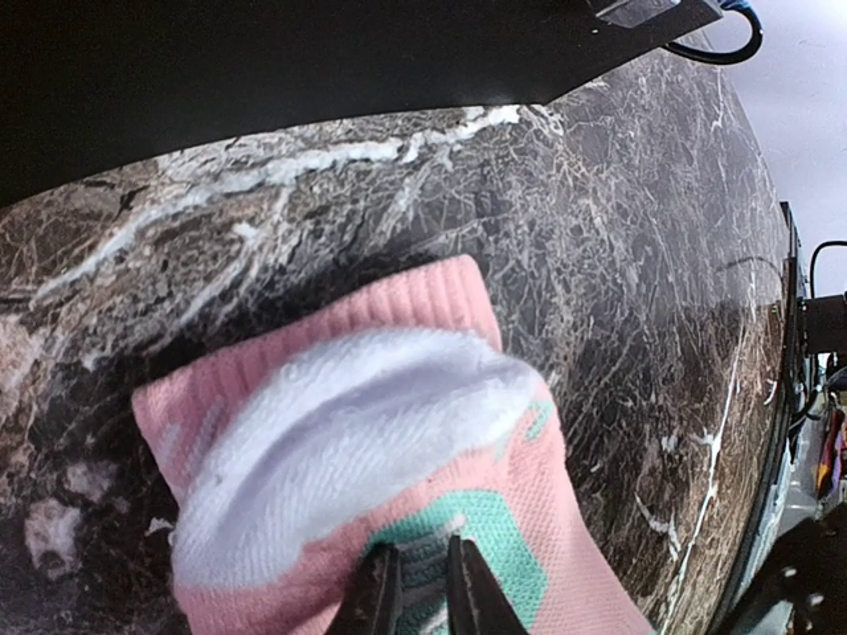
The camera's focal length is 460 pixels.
How far must the arm move sideways so the gripper is aligned with the pink fabric at (442, 294)? Roughly 0.005 m right for the pink fabric at (442, 294).
For this image, determine the depth of the pink fabric at (442, 294). I'd estimate 0.108 m.
The pink fabric at (442, 294): does the gripper go up or down in its camera picture to point straight at it? Go up to aim at the pink fabric at (442, 294).
